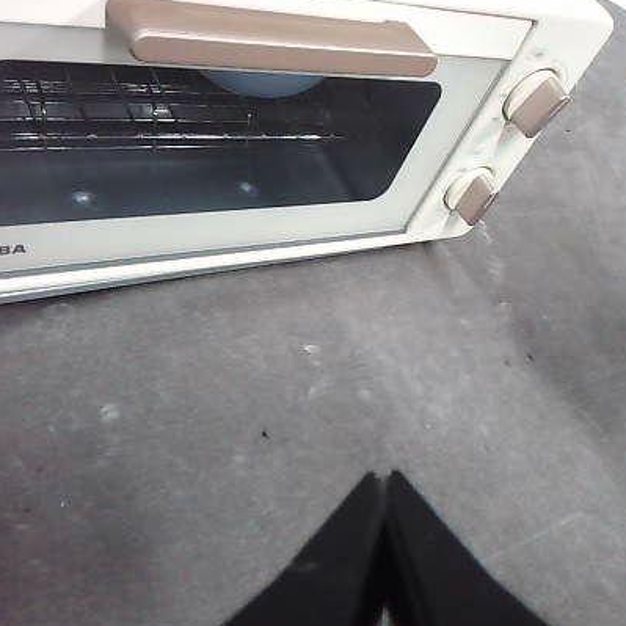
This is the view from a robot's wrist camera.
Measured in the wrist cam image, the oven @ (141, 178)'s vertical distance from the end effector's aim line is 0.014 m up.
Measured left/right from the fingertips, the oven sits 0.118 m to the left.
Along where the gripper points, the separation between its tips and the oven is 0.242 m.
